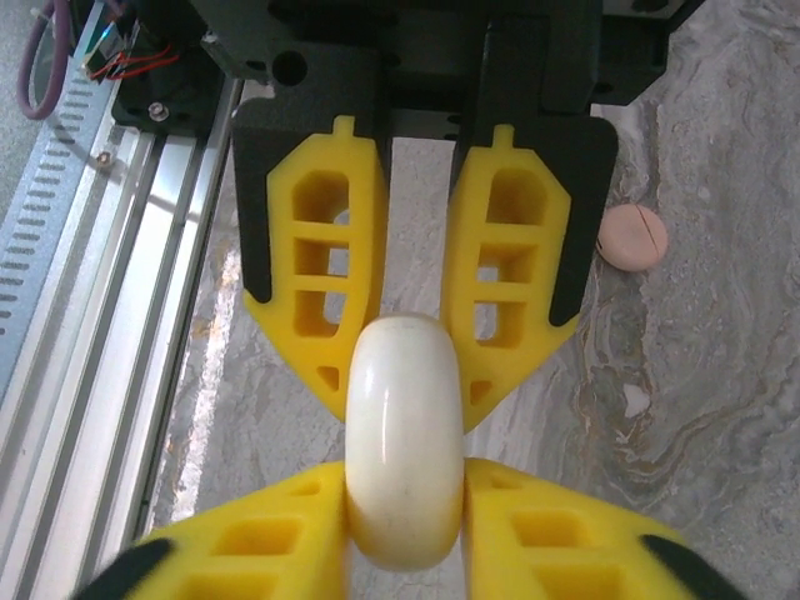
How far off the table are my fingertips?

I'd estimate 0.209 m.

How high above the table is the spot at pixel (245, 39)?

It's 0.235 m up.

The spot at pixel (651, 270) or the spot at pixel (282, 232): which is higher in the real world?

It's the spot at pixel (282, 232).

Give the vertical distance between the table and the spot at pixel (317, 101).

Its height is 0.238 m.

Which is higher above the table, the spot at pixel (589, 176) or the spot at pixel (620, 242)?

The spot at pixel (589, 176) is higher.

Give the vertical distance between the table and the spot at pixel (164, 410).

Its height is 0.000 m.

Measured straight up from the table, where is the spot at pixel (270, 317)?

It's 0.213 m up.

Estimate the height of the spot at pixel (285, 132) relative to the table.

Its height is 0.235 m.

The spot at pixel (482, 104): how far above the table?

Its height is 0.242 m.

